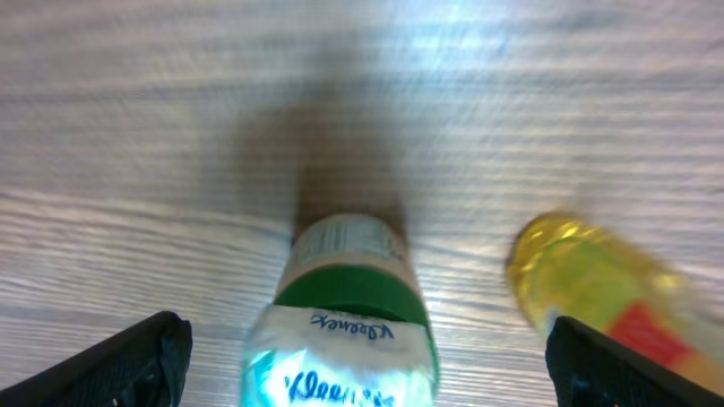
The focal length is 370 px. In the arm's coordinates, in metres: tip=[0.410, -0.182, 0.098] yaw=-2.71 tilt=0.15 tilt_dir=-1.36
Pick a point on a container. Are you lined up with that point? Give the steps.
Container: at (344, 305)
Going straight down, the gripper lands at: (357, 267)
Gap right in the picture: about -0.004 m
Gap up in the picture: about -0.005 m
Picture right, in the arm's axes = (cos(yaw), sin(yaw)) = (cos(-2.71), sin(-2.71)) = (-0.908, -0.418)
Picture up, in the arm's axes = (-sin(yaw), cos(yaw)) = (0.418, -0.908)
Move = gap right * picture right + gap up * picture up = -0.004 * (-0.908, -0.418) + (-0.005) * (0.418, -0.908) = (0.002, 0.006) m
Target = tip + move = (0.410, -0.182) + (0.002, 0.006) = (0.412, -0.176) m
Distance to move = sqrt(0.002^2 + 0.006^2) = 0.006 m
Lined up (within 0.02 m)? 0.006 < 0.02, so yes
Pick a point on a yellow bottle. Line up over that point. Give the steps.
Yellow bottle: at (606, 300)
Going straight down, the gripper lands at: (357, 267)
Gap right in the picture: about 0.096 m
Gap up in the picture: about -0.016 m
Picture right, in the arm's axes = (cos(yaw), sin(yaw)) = (cos(-2.71), sin(-2.71)) = (-0.908, -0.418)
Picture up, in the arm's axes = (-sin(yaw), cos(yaw)) = (0.418, -0.908)
Move = gap right * picture right + gap up * picture up = 0.096 * (-0.908, -0.418) + (-0.016) * (0.418, -0.908) = (-0.094, -0.026) m
Target = tip + move = (0.410, -0.182) + (-0.094, -0.026) = (0.316, -0.208) m
Distance to move = sqrt((-0.094)^2 + (-0.026)^2) = 0.098 m
Already lined up (within 0.02 m)? 0.098 >= 0.02, so no
